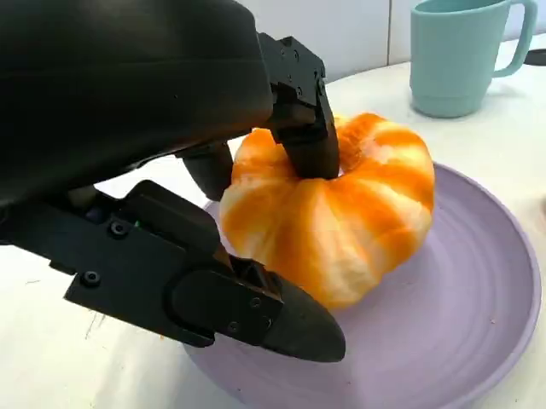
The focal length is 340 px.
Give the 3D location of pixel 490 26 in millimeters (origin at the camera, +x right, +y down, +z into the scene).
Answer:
(170, -144, 266)

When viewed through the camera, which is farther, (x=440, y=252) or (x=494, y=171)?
(x=494, y=171)

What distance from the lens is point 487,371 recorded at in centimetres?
13.1

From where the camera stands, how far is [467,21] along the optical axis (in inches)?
10.38

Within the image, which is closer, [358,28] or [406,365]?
[406,365]

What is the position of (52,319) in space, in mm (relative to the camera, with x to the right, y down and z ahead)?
(-152, 78, 225)

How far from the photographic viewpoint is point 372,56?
452mm

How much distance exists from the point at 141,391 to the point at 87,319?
0.074 m

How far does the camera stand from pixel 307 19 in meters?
0.410

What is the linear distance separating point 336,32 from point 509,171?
28.0 centimetres

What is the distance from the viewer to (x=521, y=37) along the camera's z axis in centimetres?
29.5

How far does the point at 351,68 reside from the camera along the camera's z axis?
18.12 inches

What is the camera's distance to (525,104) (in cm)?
32.5

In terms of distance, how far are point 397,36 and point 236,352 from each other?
43.6 cm

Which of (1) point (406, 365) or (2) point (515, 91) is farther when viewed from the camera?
(2) point (515, 91)

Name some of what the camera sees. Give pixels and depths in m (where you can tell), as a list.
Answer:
- bread (341, 214)
- plate (478, 324): 0.160 m

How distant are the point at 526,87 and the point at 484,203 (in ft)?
0.780

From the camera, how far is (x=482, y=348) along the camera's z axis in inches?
5.74
